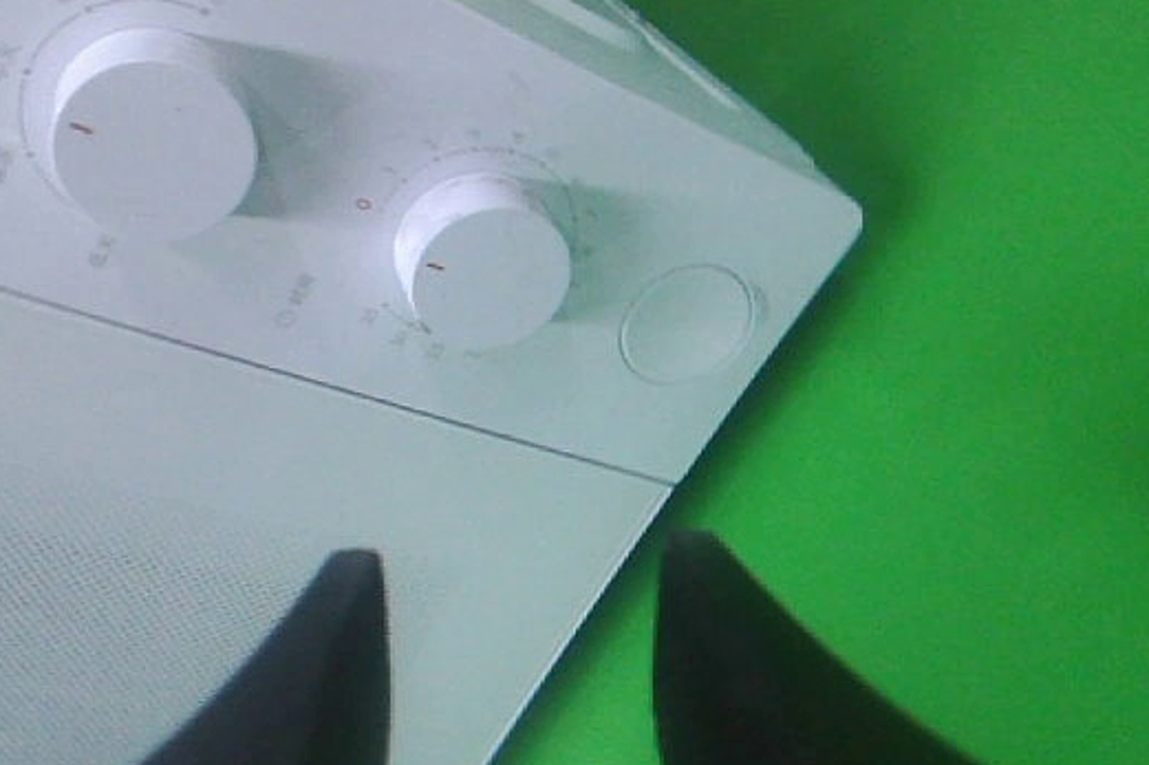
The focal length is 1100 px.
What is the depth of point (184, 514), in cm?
26.3
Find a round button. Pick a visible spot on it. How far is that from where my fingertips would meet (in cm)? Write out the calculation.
Where the fingertips would meet: pixel (500, 619), depth ≈ 12.0 cm
Round button: pixel (686, 322), depth ≈ 26.8 cm
Forward = object depth - fingertip depth = 26.8 - 12.0 = 14.8 cm
Right of the fingertips ≈ 4.6 cm
Down from the fingertips ≈ -3.4 cm
Distance = √(forward² + right² + down²) = √(14.8² + 4.6² + (-3.4)²) = 15.9 cm
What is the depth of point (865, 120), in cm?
29.6
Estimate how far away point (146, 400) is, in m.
0.24
